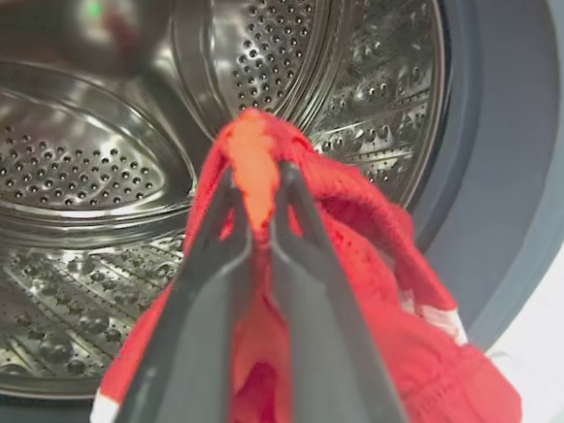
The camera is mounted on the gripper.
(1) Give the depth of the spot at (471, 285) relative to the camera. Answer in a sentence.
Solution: The camera is 28.0cm from the spot at (471, 285).
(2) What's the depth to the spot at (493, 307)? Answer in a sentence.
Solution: The spot at (493, 307) sits about 26.5cm away.
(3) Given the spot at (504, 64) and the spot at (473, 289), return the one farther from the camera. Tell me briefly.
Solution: the spot at (473, 289)
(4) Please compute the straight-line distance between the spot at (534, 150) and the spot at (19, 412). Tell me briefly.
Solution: ~28.0cm
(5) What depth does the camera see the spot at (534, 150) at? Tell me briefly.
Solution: 23.2cm, roughly.
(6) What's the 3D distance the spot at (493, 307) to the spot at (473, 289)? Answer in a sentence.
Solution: The distance is about 1.6cm.
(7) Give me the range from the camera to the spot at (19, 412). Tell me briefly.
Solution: Somewhere near 24.3cm.
